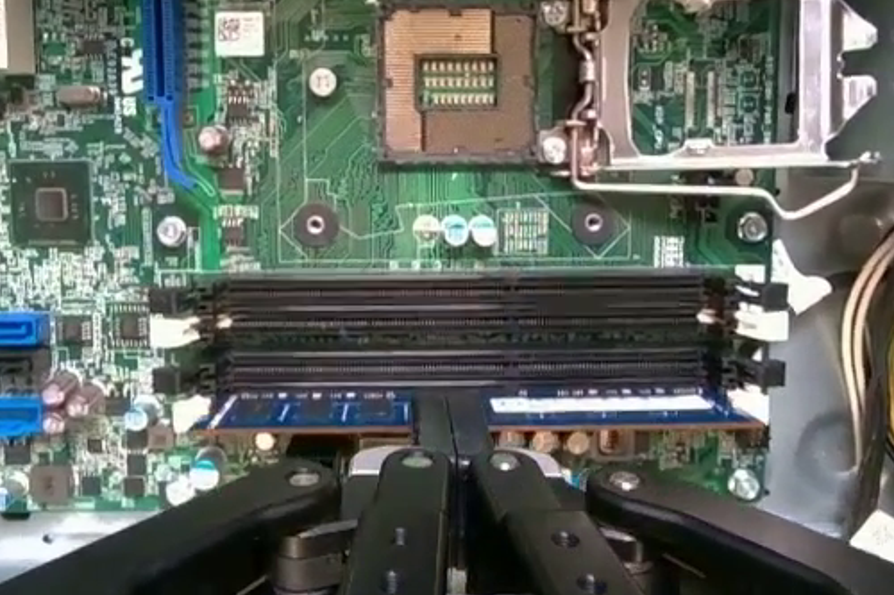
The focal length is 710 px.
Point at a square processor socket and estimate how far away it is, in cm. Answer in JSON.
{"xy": [455, 67], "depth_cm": 18.6}
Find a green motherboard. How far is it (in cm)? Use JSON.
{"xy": [347, 134], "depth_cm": 18.8}
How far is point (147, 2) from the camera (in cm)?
17.8
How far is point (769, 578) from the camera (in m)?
0.086
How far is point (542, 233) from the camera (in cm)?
19.0
